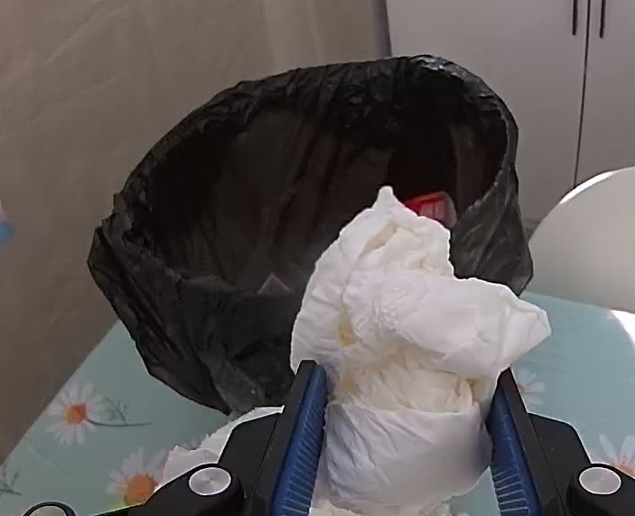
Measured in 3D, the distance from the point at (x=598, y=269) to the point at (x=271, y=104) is 32.4 centimetres.
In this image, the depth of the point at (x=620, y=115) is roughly 114.4 centimetres.
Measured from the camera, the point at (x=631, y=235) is 44.8 centimetres away.
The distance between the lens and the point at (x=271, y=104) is 41.7 centimetres.
